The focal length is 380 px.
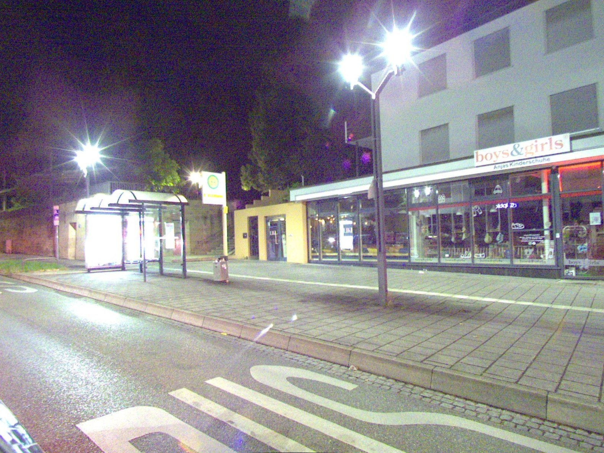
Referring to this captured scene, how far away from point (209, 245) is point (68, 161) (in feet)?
137

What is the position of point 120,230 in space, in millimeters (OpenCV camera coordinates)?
(-7352, 176, 15153)

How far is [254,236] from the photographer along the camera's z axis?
21077mm

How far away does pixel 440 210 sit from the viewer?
41.4 ft

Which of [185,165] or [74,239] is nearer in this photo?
[74,239]

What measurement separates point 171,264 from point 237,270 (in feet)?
17.4

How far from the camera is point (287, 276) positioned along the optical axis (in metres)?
12.4

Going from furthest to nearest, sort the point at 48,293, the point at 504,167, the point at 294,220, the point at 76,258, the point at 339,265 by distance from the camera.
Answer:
the point at 76,258 → the point at 294,220 → the point at 339,265 → the point at 504,167 → the point at 48,293

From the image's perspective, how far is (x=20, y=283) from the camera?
41.0 feet

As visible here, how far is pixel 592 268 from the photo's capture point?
402 inches

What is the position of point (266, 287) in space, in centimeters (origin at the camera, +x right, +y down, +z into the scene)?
(-95, 160, 1010)

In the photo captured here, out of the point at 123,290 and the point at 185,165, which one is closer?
the point at 123,290

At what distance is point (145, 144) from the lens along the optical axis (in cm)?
3383

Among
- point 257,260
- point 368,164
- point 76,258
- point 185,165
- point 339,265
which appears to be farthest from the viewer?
point 185,165

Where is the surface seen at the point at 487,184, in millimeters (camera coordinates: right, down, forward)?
(5753, -1286, 11774)

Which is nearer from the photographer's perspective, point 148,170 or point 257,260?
point 257,260

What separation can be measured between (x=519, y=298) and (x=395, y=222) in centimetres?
1237

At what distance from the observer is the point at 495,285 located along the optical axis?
9.33 meters

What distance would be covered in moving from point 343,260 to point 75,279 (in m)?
9.59

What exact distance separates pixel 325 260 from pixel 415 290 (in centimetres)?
756

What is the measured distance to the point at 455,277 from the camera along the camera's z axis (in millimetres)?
10719

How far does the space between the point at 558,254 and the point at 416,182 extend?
4434 mm

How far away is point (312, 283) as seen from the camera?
10.5 metres
